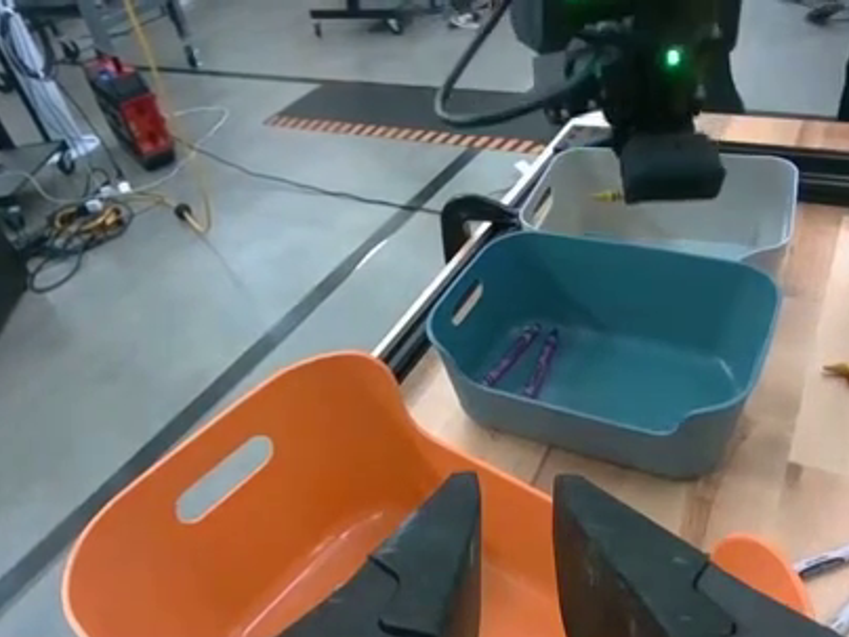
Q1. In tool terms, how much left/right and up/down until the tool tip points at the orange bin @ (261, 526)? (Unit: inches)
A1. left 5 / down 6

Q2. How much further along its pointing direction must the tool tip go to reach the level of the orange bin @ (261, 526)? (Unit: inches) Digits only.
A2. 9

